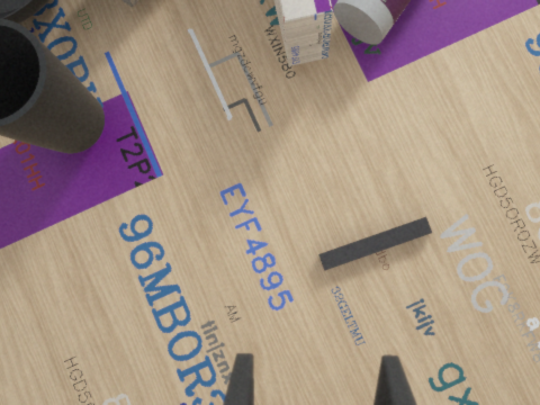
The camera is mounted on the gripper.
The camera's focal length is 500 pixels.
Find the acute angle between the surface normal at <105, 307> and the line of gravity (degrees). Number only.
0
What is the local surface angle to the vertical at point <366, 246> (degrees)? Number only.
90
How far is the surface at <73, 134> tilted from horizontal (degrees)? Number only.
85
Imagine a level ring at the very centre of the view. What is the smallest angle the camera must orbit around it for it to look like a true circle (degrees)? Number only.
8
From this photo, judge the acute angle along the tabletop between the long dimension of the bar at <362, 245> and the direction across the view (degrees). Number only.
19
